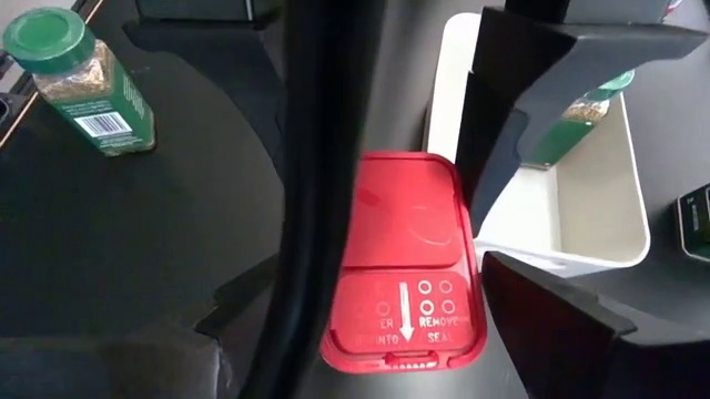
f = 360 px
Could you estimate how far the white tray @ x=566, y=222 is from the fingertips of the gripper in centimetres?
The gap is 24.0 centimetres.

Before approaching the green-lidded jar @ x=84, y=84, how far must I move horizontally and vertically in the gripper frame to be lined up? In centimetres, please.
Move 19.1 centimetres left and 4.5 centimetres up.

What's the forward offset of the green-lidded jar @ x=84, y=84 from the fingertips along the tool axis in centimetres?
The green-lidded jar @ x=84, y=84: 14.9 centimetres.

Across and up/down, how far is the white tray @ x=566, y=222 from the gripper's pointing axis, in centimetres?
Shift 15.7 centimetres right and 6.3 centimetres down.

